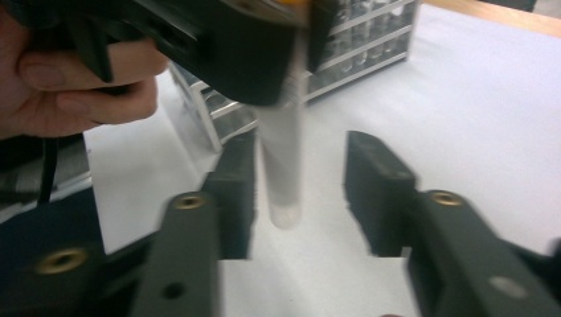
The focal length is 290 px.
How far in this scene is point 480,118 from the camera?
25.2 centimetres

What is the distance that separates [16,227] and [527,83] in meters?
0.51

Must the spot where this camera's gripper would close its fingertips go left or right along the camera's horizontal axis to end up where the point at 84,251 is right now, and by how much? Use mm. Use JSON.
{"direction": "left", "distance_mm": 50}

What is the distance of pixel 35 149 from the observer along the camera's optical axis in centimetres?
119.4

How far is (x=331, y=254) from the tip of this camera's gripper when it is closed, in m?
0.10

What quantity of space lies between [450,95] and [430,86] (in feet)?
0.07

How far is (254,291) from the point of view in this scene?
177 millimetres

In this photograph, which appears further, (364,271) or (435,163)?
(435,163)

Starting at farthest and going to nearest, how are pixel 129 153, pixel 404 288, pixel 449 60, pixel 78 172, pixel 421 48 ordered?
pixel 78 172 > pixel 421 48 > pixel 449 60 > pixel 129 153 > pixel 404 288

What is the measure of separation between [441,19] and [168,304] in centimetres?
46.9

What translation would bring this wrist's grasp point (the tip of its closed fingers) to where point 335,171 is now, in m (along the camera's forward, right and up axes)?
(0.121, 0.036, -0.004)

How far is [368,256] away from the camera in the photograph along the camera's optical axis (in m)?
0.18

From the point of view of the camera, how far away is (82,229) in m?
0.27

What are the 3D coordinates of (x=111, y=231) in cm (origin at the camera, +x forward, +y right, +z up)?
(22.1, -13.0, -5.7)

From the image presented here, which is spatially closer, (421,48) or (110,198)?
(110,198)

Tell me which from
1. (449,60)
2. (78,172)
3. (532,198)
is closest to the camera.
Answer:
(532,198)

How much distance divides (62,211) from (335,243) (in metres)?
0.27

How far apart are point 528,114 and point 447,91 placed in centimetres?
6.7

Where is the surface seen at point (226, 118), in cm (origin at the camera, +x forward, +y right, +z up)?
(25.5, -4.7, 3.6)

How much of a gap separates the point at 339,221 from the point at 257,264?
0.06m

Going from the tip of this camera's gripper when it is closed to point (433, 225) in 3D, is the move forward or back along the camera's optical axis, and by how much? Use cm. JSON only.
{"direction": "back", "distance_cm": 4.8}

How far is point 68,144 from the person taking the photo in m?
1.24

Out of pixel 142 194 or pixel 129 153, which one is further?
pixel 129 153

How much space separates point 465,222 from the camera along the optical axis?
64 mm

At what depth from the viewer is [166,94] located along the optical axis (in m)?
0.35

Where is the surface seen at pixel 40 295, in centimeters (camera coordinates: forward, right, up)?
(4.9, -4.1, -2.4)

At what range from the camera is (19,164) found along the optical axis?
1.21 meters
